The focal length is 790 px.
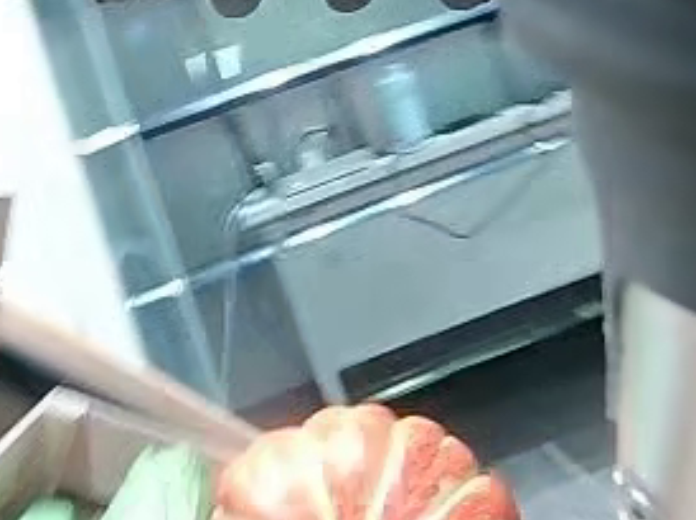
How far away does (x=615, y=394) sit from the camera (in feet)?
0.288

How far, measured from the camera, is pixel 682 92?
0.058 m

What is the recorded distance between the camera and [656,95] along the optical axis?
0.195ft

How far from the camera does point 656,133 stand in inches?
2.44

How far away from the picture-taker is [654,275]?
7.2 cm

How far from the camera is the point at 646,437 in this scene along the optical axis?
0.280 ft

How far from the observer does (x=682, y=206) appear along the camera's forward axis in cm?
6.6
